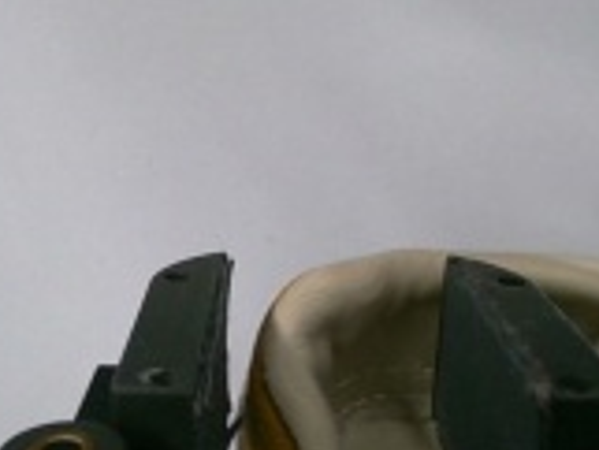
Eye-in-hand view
Q1. What is the distance between the camera and point <351, 124>?
[A] 4.5 inches
[B] 8.2 inches
A1. [B]

Q2. depth check: point <228, 46> beyond point <567, 187>?
[A] No
[B] Yes
A2. [B]

Q3. How far would I have to move to get from point <463, 195> to point <399, 150> in a straight line?
A3. 0.8 inches

Q4. does point <106, 65> sit further than 7 inches away from the lens
[A] Yes
[B] No
A4. [A]

Q5. Could you estimate how far point <463, 169> is from the camera?
[A] 7.6 inches
[B] 3.6 inches
A5. [A]

Q6. How much distance separates the camera from point <399, 150>?
[A] 7.9 inches
[B] 13.4 inches
A6. [A]

Q7. From where this photo was taken, how far away is point <463, 195>?
[A] 13.7 inches
[B] 7.5 inches
A7. [B]

